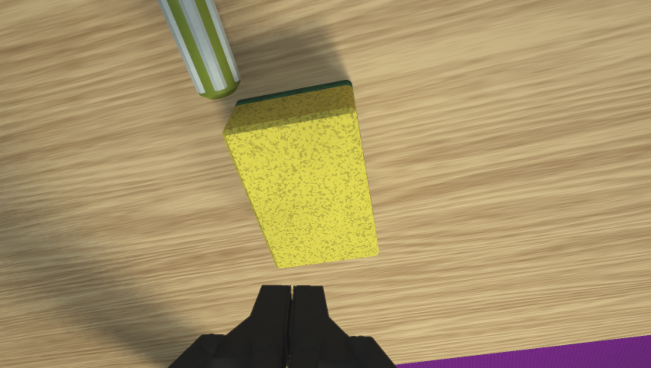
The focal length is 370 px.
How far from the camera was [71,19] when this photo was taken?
0.555 ft

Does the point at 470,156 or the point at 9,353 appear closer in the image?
the point at 470,156

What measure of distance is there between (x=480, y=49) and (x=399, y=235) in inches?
4.87

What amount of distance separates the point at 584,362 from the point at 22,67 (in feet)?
7.533

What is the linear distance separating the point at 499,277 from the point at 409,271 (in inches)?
2.61

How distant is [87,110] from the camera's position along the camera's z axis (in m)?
0.196

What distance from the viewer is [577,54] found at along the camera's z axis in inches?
6.98

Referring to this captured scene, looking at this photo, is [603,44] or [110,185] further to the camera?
[110,185]

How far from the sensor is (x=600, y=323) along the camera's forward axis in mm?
306

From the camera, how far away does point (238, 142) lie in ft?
0.547

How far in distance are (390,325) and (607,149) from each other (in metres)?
0.198

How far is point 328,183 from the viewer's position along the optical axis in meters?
0.180

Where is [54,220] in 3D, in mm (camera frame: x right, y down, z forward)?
(-175, 24, 242)

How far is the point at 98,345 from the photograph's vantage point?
32.9 centimetres

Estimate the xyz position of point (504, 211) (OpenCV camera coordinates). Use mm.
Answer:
(113, 18, 236)

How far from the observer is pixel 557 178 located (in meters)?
0.220

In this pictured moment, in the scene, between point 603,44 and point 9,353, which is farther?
point 9,353
